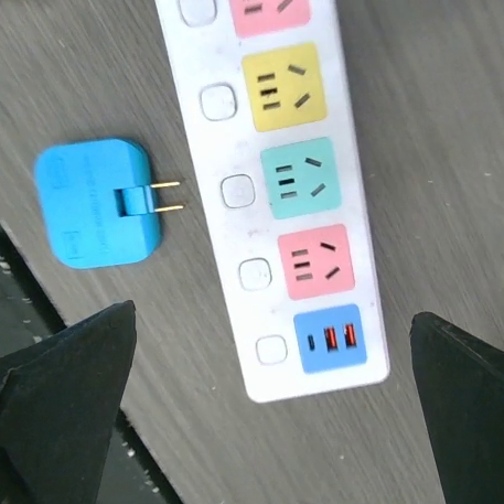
A tool is carried from the blue plug located at <100, 210> straight over to the white USB strip located at <253, 49>. Does it head left or right in the picture?

right

Which is safer from a crop that removes the bottom part of the photo, the blue plug located at <100, 210> or the white USB strip located at <253, 49>?

the white USB strip

In a list sorted by increasing x-coordinate, would an object exactly at the image centre come after or before the blue plug located at <100, 210>?

after

